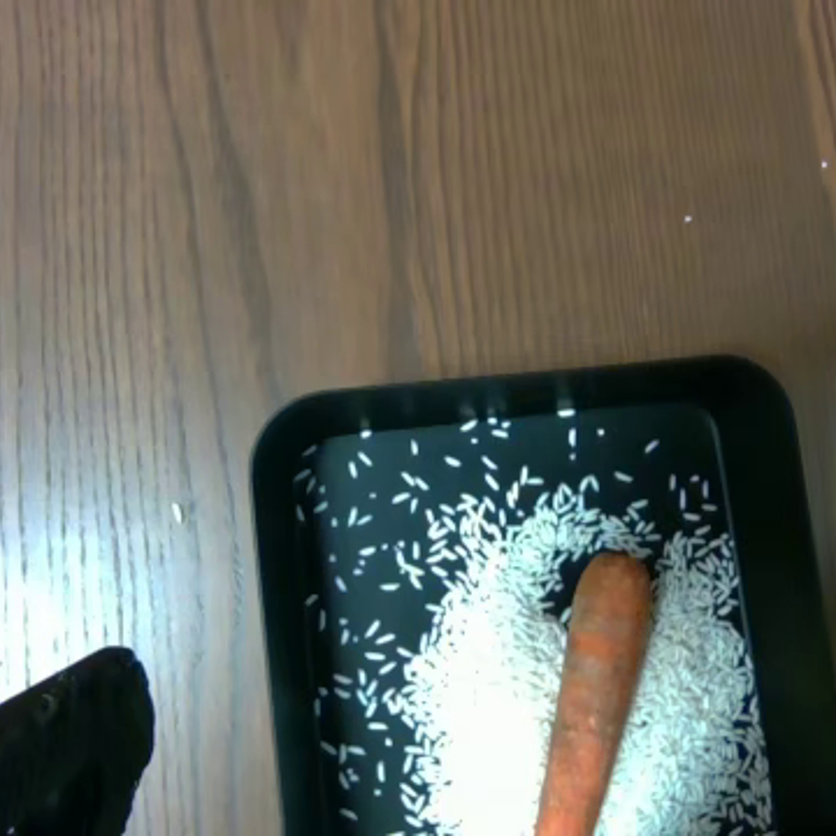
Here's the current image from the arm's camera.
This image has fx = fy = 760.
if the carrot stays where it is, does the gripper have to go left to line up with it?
nope

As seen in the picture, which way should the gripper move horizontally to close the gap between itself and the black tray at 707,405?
right

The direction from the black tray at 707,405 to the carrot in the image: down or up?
down

